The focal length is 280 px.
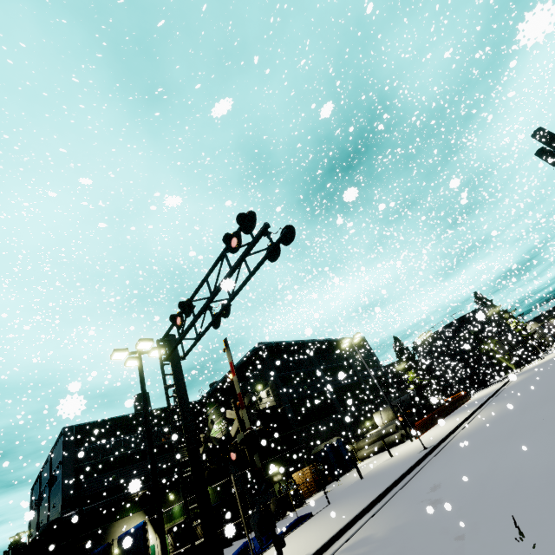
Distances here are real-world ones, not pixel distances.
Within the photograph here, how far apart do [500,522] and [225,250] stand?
947 centimetres

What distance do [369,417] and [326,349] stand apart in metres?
10.1

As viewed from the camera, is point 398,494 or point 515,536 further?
point 398,494

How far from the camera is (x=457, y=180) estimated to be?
4305mm

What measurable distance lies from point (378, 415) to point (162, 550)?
3100 cm

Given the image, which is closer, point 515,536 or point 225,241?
point 515,536

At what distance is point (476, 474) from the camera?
923 cm

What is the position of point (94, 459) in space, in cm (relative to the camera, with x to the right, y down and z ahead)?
(-1973, 1964, 3000)

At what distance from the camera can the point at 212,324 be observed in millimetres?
10953

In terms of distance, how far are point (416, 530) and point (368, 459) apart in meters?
25.5

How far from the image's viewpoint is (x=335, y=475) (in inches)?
982

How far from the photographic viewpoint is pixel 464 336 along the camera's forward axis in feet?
179

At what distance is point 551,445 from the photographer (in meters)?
8.49

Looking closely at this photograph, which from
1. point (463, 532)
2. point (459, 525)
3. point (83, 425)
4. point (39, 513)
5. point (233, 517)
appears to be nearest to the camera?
point (463, 532)

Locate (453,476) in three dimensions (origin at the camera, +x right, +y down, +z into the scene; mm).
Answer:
(6498, 7329, 10219)

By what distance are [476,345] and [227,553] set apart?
181 feet

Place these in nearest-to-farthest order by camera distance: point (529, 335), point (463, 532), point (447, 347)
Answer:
point (463, 532)
point (447, 347)
point (529, 335)

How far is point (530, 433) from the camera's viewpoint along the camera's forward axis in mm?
10742

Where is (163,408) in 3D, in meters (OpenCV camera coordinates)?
(-15.36, 17.69, 37.38)

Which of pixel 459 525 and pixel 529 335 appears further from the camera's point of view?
pixel 529 335

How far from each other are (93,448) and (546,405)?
130 feet

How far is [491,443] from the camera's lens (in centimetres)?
1204

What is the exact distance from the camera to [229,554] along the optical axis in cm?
1606
